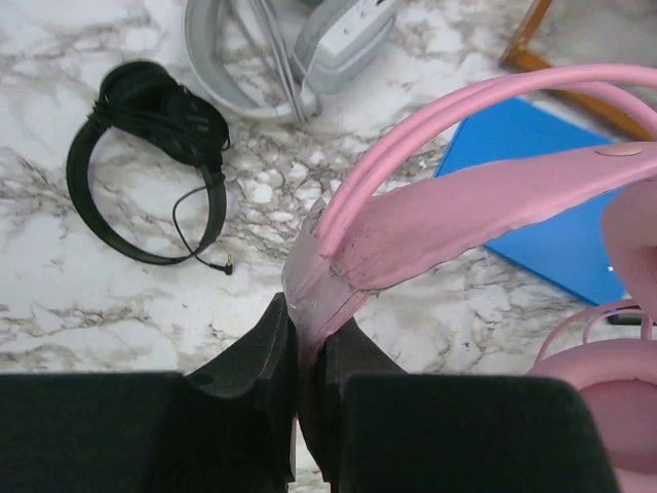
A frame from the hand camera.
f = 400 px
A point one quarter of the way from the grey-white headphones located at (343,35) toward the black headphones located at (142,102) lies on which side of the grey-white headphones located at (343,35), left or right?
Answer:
left
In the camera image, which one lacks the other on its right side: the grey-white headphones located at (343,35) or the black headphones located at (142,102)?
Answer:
the grey-white headphones
